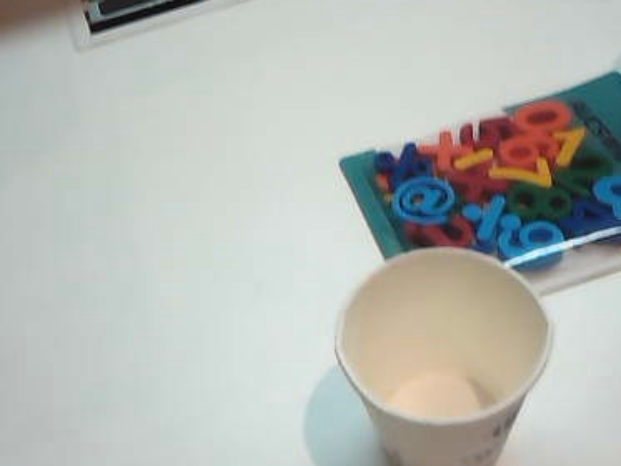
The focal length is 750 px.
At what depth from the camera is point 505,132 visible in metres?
0.428

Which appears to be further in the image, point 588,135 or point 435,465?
point 588,135

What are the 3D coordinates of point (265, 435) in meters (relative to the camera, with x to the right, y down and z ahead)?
(-0.020, 0.091, 0.343)

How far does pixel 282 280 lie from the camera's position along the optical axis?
1.303 feet

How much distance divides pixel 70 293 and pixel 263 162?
135 millimetres

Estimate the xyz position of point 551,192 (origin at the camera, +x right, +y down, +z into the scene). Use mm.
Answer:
(126, -21, 395)

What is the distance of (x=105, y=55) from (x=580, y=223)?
13.83 inches

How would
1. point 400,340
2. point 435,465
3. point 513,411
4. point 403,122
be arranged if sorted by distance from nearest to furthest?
point 513,411 → point 435,465 → point 400,340 → point 403,122

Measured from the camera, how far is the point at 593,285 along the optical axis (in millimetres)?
370

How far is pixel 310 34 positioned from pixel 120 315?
249mm

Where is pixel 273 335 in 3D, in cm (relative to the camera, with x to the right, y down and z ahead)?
(-1.8, 5.1, 37.6)

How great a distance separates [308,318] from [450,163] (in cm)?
12.0

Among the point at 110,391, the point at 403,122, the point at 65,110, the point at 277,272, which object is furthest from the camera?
the point at 65,110

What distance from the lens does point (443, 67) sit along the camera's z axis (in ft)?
1.602

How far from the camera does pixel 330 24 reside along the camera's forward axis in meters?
0.536

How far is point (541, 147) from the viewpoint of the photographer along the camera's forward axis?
42.0cm

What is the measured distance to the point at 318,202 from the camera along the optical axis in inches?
16.88

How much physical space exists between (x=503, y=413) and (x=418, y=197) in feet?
0.575

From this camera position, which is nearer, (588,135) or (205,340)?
(205,340)

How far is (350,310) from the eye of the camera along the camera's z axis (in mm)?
281

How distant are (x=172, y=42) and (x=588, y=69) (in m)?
0.286

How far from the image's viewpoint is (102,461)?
1.135 ft

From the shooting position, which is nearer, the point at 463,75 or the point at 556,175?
the point at 556,175
